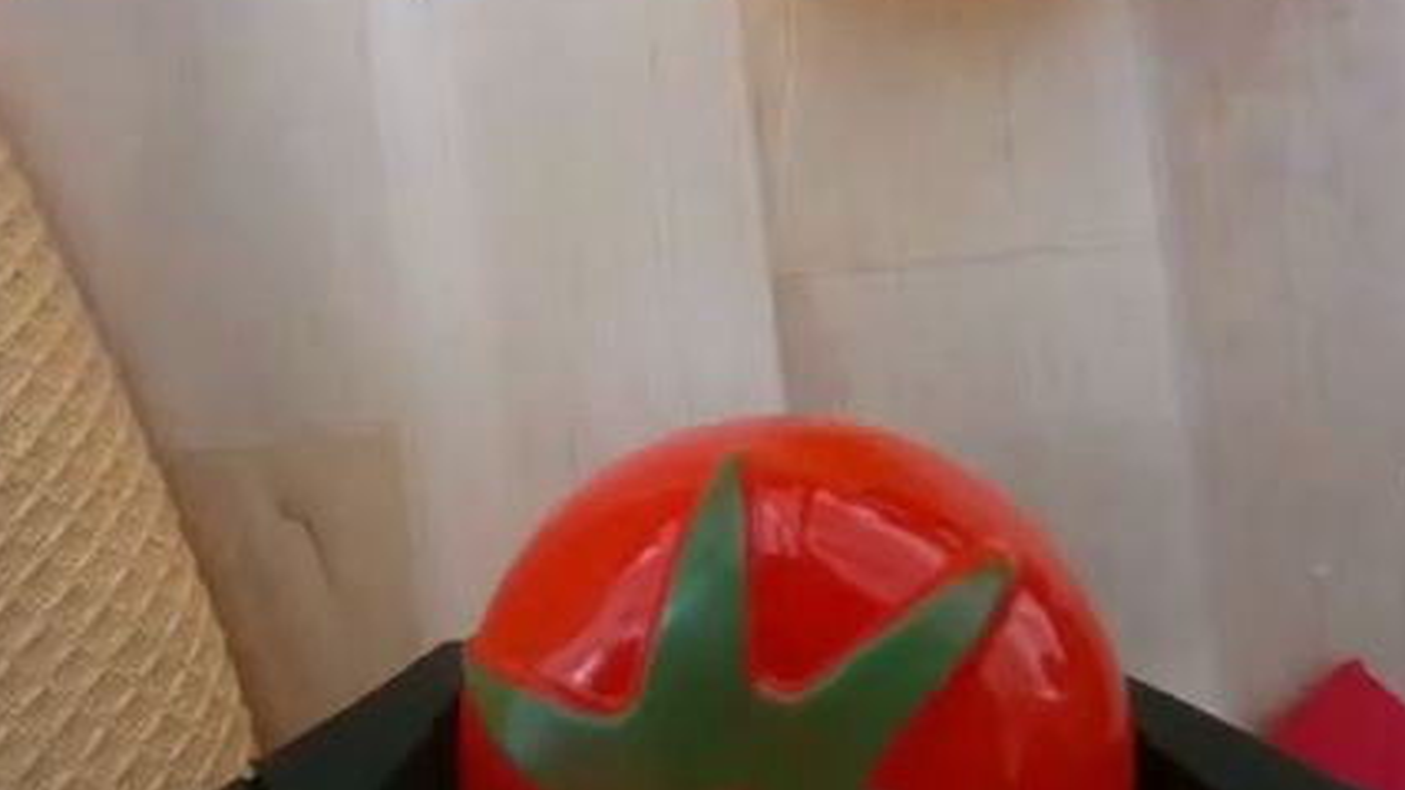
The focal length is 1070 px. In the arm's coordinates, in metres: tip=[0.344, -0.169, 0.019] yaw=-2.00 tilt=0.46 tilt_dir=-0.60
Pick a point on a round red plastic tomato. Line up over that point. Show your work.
Round red plastic tomato: pixel (795, 738)
Where the gripper would land: (752, 688)
Offset right in the image ≈ -0.003 m
Offset up in the image ≈ -0.001 m
Image right, in the arm's axes = (cos(yaw), sin(yaw)) = (cos(-2.00), sin(-2.00)) = (-0.416, -0.909)
Image up, in the arm's axes = (-sin(yaw), cos(yaw)) = (0.909, -0.416)
Move = offset right × image right + offset up × image up = -0.003 × (-0.416, -0.909) + (-0.001) × (0.909, -0.416) = (0.000, 0.003) m
Goal = tip + move = (0.344, -0.169) + (0.000, 0.003) = (0.344, -0.166) m
Distance to move = √(0.000² + 0.003²) = 0.003 m
Lined up to begin with (within 0.02 m)? 0.003 < 0.02, so yes
